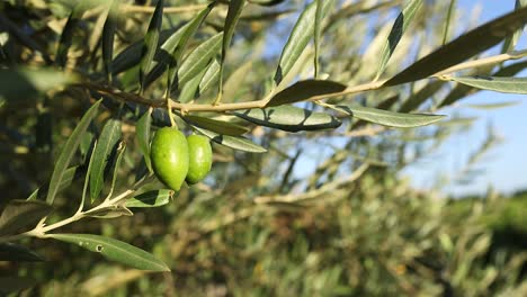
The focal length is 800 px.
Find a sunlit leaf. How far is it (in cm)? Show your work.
Position in the image: (114, 251)
Edge pixels: (50, 234), (169, 269)
Apparent size = sqrt((169 - 50)^2 + (269 - 234)^2) = 124 px
Physical size: about 5.1 cm
Distance = focal length * physical size / apparent size = 800 * 5.1 / 124 = 32.9 cm
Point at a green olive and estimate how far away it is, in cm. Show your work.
Position in the image: (170, 156)
Edge pixels: (167, 127), (175, 190)
Apparent size = sqrt((175 - 167)^2 + (190 - 127)^2) = 64 px
Physical size: about 2.4 cm
Distance = focal length * physical size / apparent size = 800 * 2.4 / 64 = 30.0 cm
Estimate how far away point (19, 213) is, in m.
0.290
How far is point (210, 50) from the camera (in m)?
0.358
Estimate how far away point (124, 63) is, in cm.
39.1
